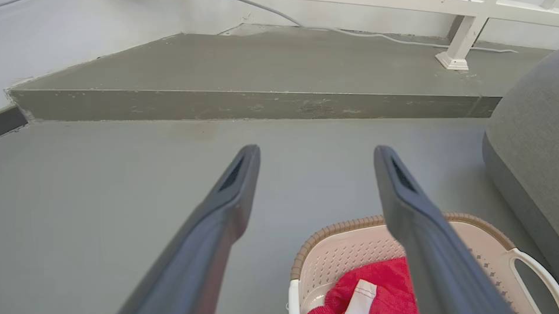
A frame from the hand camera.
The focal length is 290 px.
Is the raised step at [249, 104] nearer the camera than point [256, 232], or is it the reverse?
Point [256, 232]
